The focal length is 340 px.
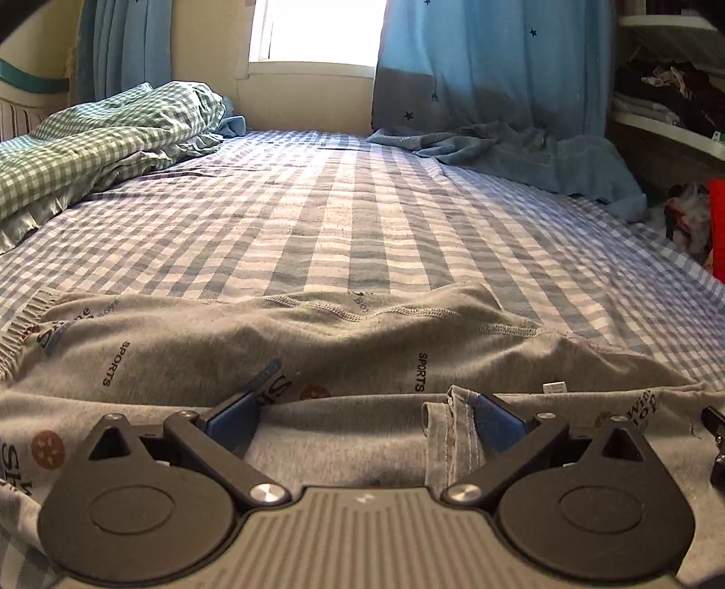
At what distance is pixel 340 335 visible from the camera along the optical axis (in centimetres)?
16.9

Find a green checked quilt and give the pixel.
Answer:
[91, 141]

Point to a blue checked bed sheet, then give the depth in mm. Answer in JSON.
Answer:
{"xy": [345, 218], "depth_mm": 376}

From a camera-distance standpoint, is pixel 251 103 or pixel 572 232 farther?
pixel 251 103

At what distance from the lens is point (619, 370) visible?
173 millimetres

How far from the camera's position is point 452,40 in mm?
895

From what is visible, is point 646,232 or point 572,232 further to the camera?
point 646,232

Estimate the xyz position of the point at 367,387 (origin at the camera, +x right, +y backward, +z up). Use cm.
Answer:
(0.0, -16.8, -3.7)

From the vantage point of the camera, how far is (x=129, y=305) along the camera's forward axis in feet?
0.541

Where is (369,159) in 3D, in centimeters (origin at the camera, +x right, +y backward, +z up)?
(0.5, -73.0, 36.0)

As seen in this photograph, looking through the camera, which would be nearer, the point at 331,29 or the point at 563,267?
the point at 563,267

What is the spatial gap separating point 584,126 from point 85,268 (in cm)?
151.3

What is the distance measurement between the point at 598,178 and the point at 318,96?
101.3 centimetres

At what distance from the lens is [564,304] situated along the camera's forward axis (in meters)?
0.283

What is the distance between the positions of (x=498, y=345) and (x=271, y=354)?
13.0cm

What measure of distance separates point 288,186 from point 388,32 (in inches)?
36.34

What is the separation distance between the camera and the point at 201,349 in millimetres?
142

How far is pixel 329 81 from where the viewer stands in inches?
39.48

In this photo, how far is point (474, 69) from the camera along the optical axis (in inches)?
37.97
